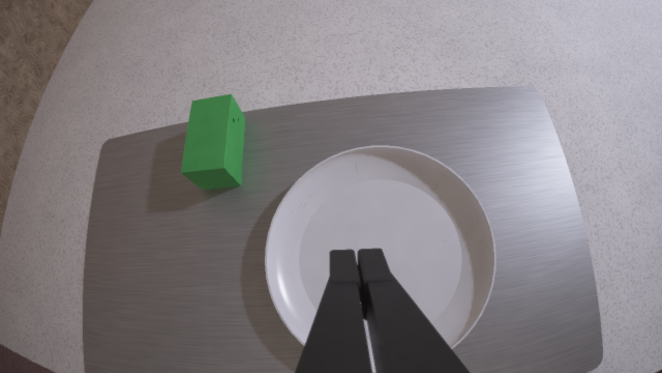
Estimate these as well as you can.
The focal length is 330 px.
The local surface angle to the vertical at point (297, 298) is 67°.
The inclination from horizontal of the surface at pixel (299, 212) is 25°.
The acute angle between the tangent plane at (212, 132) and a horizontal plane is 0°.
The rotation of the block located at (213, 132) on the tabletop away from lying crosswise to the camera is 87°.
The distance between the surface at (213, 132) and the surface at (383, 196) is 0.20 m.
